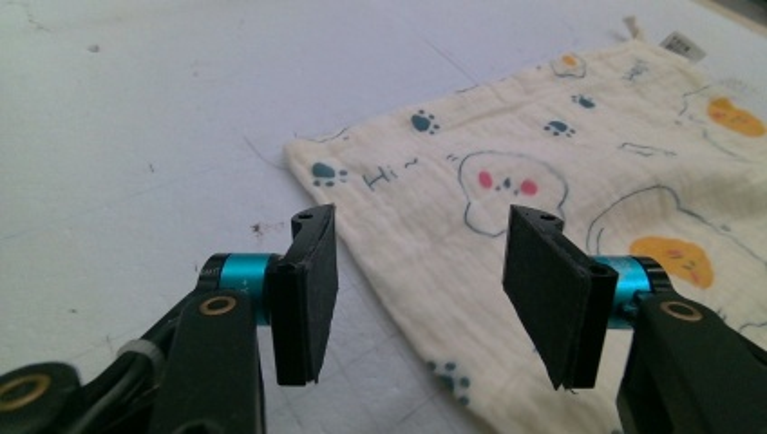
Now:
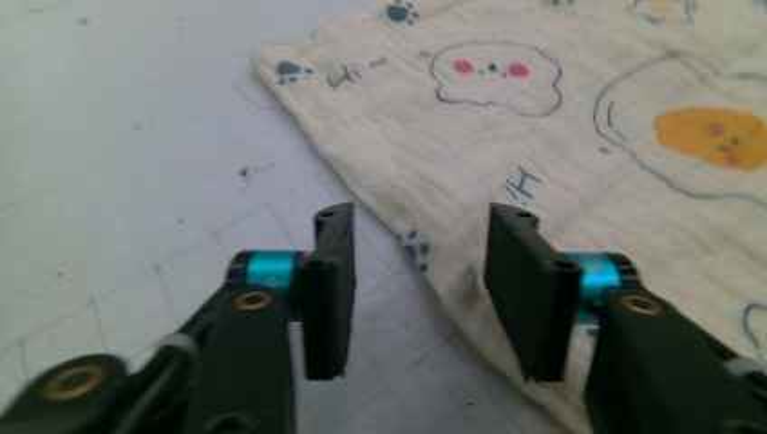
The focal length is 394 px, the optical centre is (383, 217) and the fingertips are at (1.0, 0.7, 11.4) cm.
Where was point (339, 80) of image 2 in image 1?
[374, 179]
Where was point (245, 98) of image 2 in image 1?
[257, 155]
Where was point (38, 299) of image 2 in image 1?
[51, 334]
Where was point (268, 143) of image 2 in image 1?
[279, 202]
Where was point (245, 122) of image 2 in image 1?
[259, 179]
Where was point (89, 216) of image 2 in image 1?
[104, 253]
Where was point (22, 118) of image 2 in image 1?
[30, 142]
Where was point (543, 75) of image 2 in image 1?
[550, 195]
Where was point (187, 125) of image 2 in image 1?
[202, 174]
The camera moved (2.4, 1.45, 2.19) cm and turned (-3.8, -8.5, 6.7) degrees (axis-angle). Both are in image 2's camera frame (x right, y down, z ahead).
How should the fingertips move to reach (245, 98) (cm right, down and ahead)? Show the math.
In image 1: (257, 155)
Lens distortion: small
Corrected for the turn = (257, 155) rotated by (3.8, 8.5, -6.7) degrees = (310, 142)
Parallax in x = 310 − 245 = 65 px
Pixels from centre = 310 − 383 = -73 px
Depth = (focal length × move right − pixels from centre × move ahead) ÷ parallax = (394 × 2.4 − (-73) × 2.19) ÷ 65 = (945.6 − (-159.87)) ÷ 65 = 1105.47 ÷ 65 = 17.0 cm
Right of the camera = (x − centre x) × depth ÷ focal length = (245 − 383) × 17.0 ÷ 394 = -6.0 cm
Down from the camera = (y − centre y) × depth ÷ focal length = (98 − 217) × 17.0 ÷ 394 = -5.1 cm
Offset = (right, down, depth) − fingertips = (-6.0, -5.1, 17.0) − (1.0, 0.7, 11.4) = (-7.0, -5.8, 5.6) cm
Between the fingers? no
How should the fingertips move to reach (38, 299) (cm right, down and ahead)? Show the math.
In image 1: (51, 334)
Lens distortion: small
Corrected for the turn = (51, 334) rotated by (3.8, 8.5, -6.7) degrees = (157, 326)
Parallax in x = 157 − 38 = 119 px
Pixels from centre = 157 − 383 = -226 px
Depth = (focal length × move right − pixels from centre × move ahead) ÷ parallax = (394 × 2.4 − (-226) × 2.19) ÷ 119 = (945.6 − (-494.94)) ÷ 119 = 1440.54 ÷ 119 = 12.1 cm
Right of the camera = (x − centre x) × depth ÷ focal length = (38 − 383) × 12.1 ÷ 394 = -10.6 cm
Down from the camera = (y − centre y) × depth ÷ focal length = (299 − 217) × 12.1 ÷ 394 = 2.5 cm
Offset = (right, down, depth) − fingertips = (-10.6, 2.5, 12.1) − (1.0, 0.7, 11.4) = (-11.6, 1.8, 0.7) cm
Between the fingers? no
